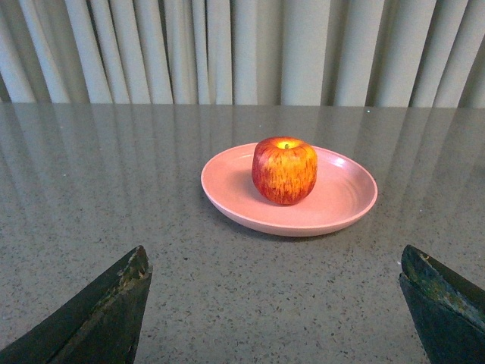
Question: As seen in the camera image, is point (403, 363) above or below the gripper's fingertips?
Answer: In the camera image, point (403, 363) is below the gripper's fingertips.

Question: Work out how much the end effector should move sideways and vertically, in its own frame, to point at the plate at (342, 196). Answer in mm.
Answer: Go 107 millimetres right and 114 millimetres down.

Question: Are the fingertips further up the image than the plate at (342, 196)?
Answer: No.

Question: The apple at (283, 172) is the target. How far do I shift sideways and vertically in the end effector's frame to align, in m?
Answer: Move 0.032 metres right and 0.068 metres down.

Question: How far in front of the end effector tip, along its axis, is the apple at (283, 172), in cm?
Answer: About 18.7 centimetres.

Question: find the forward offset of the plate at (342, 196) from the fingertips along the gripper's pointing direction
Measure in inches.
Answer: Roughly 8.6 inches.

